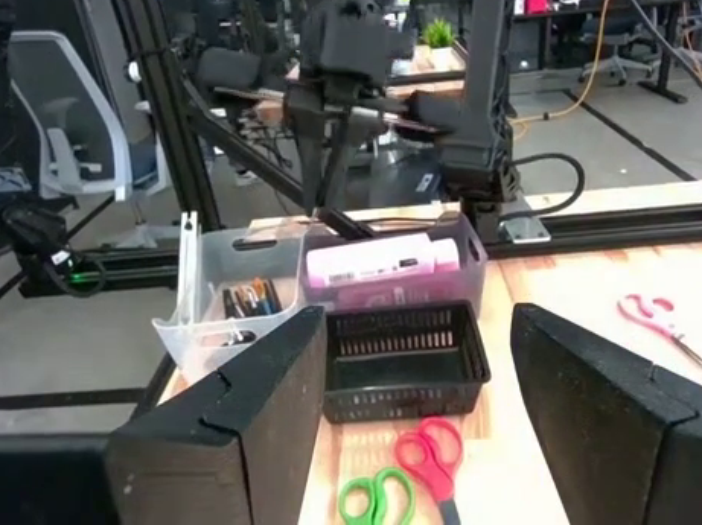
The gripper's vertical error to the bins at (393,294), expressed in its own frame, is 17.5 cm down.
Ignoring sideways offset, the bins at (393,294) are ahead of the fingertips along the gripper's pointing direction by 37.5 cm.
